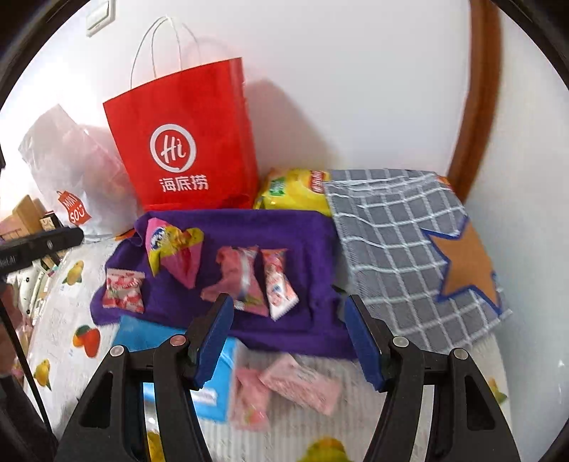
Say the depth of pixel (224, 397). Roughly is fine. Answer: Roughly 15 cm.
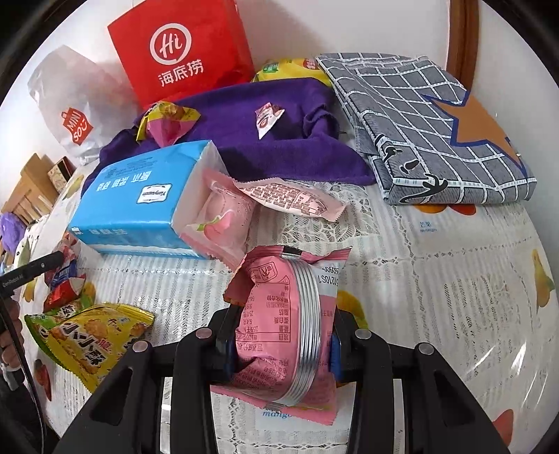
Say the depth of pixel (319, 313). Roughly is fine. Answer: Roughly 8 cm.
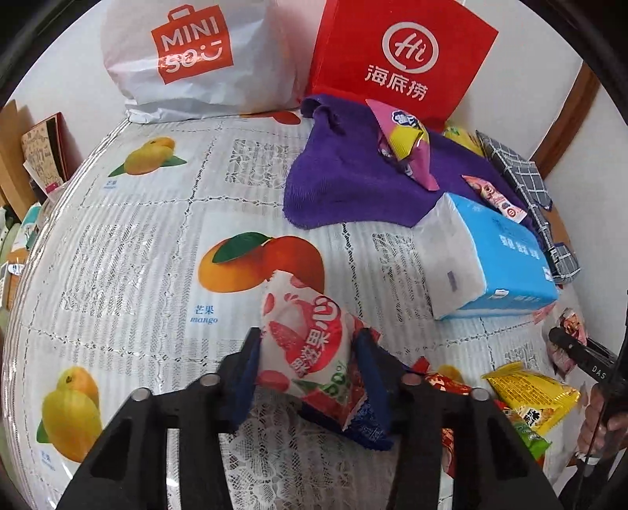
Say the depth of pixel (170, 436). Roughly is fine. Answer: Roughly 9 cm.
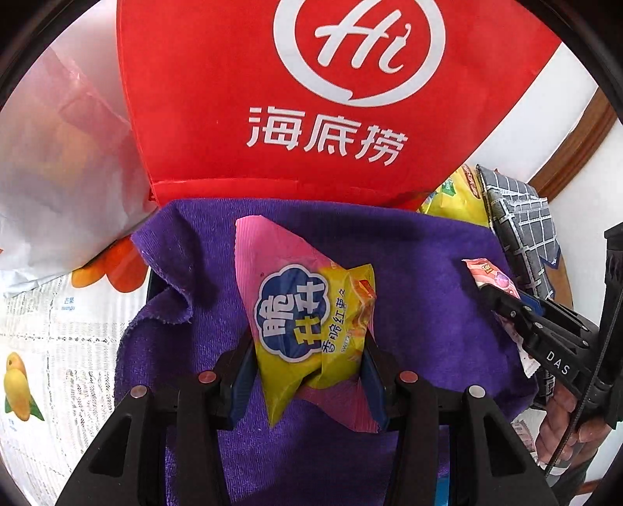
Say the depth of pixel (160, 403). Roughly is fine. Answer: Roughly 6 cm.
